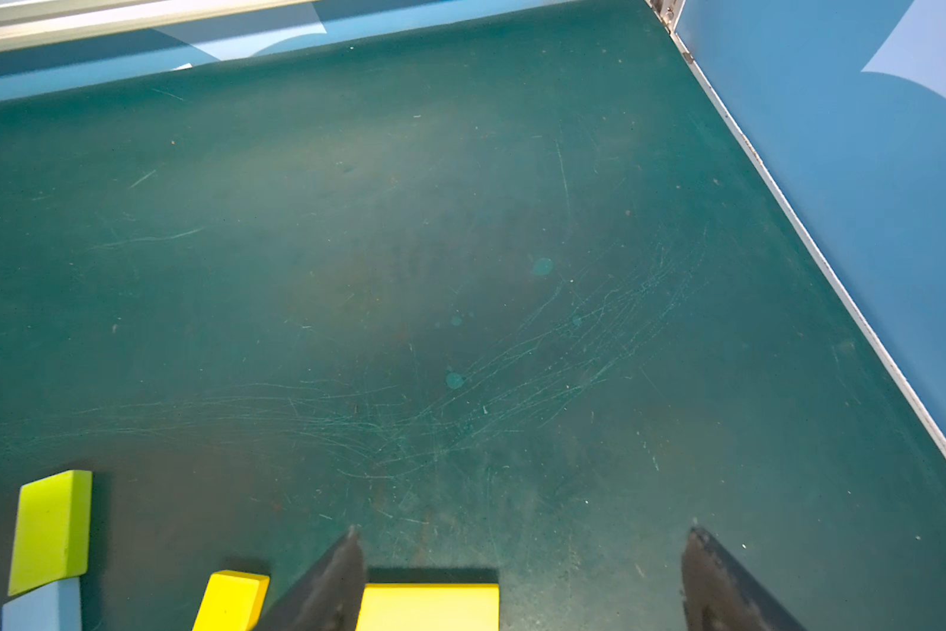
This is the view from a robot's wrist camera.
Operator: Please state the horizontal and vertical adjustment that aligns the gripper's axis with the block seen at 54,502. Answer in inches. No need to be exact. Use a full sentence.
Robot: The sideways and vertical offset from the gripper's axis to the block seen at 54,502 is 12 inches to the left and 4 inches down.
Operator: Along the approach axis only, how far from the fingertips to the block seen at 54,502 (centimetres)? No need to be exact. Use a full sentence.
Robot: The block seen at 54,502 lies ahead of the gripper tips, along the gripper axis, by 12 centimetres.
